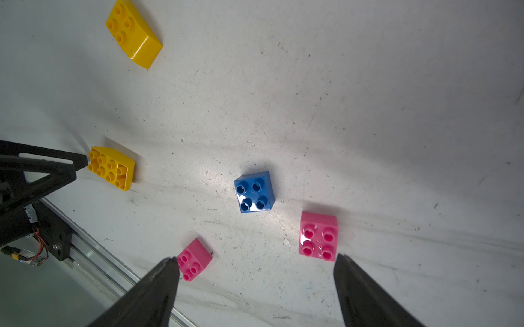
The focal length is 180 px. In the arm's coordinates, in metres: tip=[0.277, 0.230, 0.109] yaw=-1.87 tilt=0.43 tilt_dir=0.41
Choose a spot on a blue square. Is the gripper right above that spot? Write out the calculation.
Blue square: pixel (254, 191)
Where the gripper would land: (283, 202)
Error right in the image ≈ -0.023 m
Error up in the image ≈ 0.015 m
Image right, in the arm's axes = (cos(yaw), sin(yaw)) = (cos(-1.87), sin(-1.87)) = (-0.295, -0.956)
Image up, in the arm's axes = (-sin(yaw), cos(yaw)) = (0.956, -0.295)
Move = error right × image right + error up × image up = -0.023 × (-0.295, -0.956) + 0.015 × (0.956, -0.295) = (0.021, 0.018) m
New position = tip + move = (0.277, 0.230) + (0.021, 0.018) = (0.298, 0.248) m
Length of the move = √(0.021² + 0.018²) = 0.028 m
Lined up (within 0.02 m)? 0.028 ≥ 0.02, so no
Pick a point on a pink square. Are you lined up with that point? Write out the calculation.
Pink square: pixel (319, 236)
Where the gripper would land: (283, 202)
Error right in the image ≈ 0.035 m
Error up in the image ≈ -0.019 m
Image right, in the arm's axes = (cos(yaw), sin(yaw)) = (cos(-1.87), sin(-1.87)) = (-0.295, -0.956)
Image up, in the arm's axes = (-sin(yaw), cos(yaw)) = (0.956, -0.295)
Move = error right × image right + error up × image up = 0.035 × (-0.295, -0.956) + (-0.019) × (0.956, -0.295) = (-0.028, -0.028) m
New position = tip + move = (0.277, 0.230) + (-0.028, -0.028) = (0.249, 0.202) m
Length of the move = √((-0.028)² + (-0.028)²) = 0.040 m
Lined up (within 0.02 m)? 0.040 ≥ 0.02, so no
